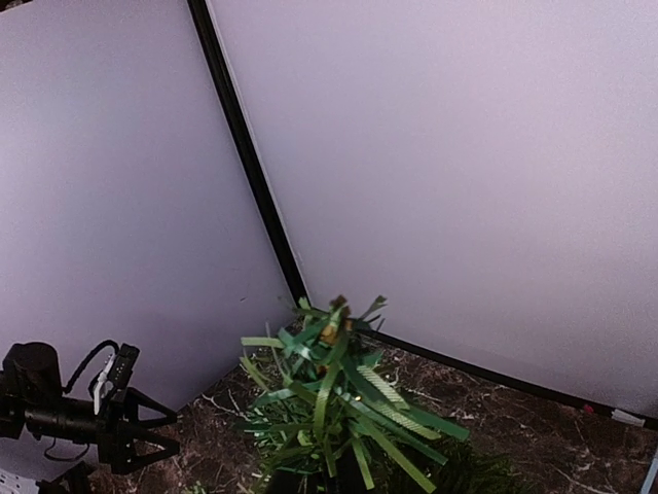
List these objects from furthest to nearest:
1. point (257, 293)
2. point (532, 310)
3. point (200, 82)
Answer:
point (257, 293), point (200, 82), point (532, 310)

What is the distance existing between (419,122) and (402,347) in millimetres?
459

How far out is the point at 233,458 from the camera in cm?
55.7

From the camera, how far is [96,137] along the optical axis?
0.569 meters

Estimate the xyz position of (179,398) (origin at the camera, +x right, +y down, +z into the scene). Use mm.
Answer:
(-341, 367, 760)

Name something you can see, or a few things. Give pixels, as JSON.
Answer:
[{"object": "treetop", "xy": [329, 391]}]

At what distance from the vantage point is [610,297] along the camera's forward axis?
0.363m

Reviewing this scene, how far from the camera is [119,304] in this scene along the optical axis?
0.647m

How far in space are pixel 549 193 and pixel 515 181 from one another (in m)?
0.049

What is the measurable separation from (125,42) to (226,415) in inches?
31.59

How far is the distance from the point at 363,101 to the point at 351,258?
33.6cm

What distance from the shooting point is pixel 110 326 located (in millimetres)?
635

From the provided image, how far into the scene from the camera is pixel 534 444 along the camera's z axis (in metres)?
0.414

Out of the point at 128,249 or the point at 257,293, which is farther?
the point at 257,293

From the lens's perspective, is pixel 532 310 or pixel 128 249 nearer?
pixel 532 310

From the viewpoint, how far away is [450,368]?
0.612 metres

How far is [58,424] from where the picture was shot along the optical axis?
303 mm

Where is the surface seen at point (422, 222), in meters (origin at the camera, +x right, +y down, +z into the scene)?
(0.167, -0.041, 0.558)
